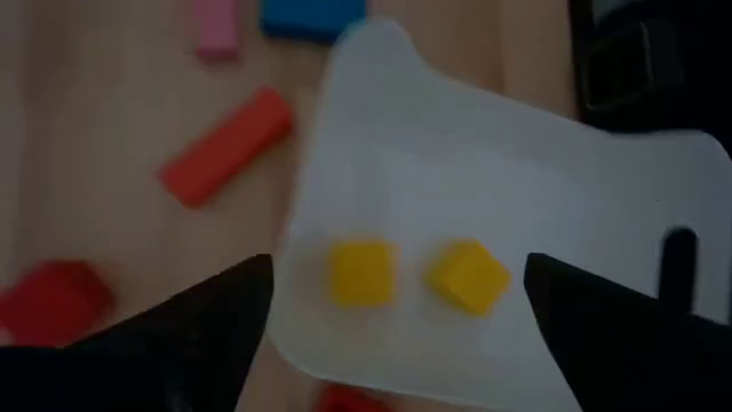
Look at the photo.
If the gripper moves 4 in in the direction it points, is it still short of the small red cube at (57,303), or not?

nope

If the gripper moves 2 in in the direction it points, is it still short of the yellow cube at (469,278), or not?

yep

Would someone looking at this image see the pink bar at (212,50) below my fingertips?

Nope.

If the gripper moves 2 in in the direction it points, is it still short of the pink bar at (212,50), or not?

yep

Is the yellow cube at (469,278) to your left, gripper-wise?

nope

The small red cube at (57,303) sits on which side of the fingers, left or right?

Left, as far as I can tell.

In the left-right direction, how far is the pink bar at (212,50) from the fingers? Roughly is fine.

Maybe 10 cm left.

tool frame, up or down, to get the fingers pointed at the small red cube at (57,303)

It's down in the gripper's frame.

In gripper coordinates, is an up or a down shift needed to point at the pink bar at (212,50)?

You'd move up.

